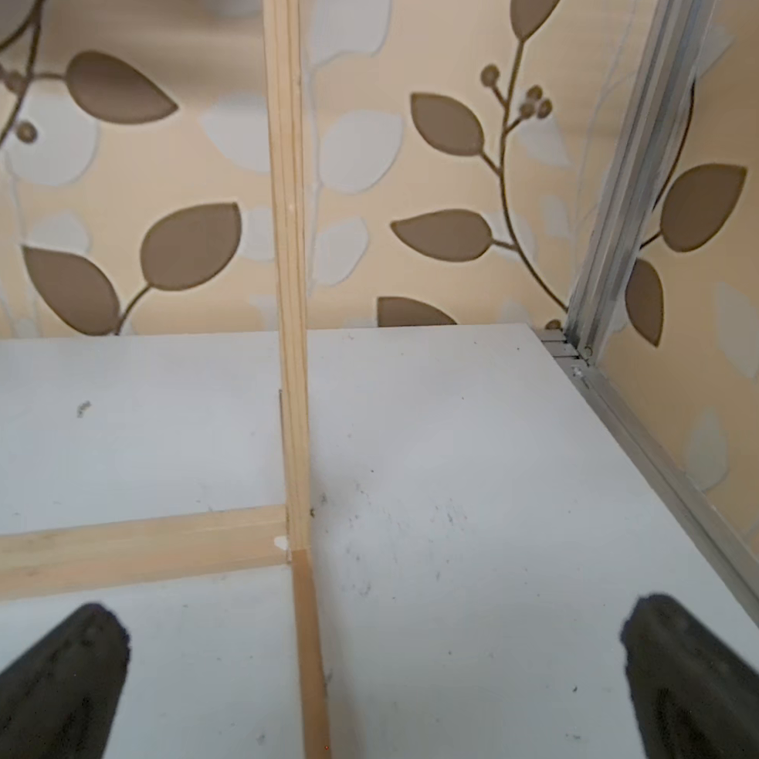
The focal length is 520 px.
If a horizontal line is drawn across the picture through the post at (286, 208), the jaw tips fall below it.
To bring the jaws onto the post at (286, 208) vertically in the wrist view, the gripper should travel 43 mm up.
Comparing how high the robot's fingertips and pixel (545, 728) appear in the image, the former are higher.
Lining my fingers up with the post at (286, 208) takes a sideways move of 31 mm left.
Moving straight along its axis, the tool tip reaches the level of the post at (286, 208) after 127 mm.
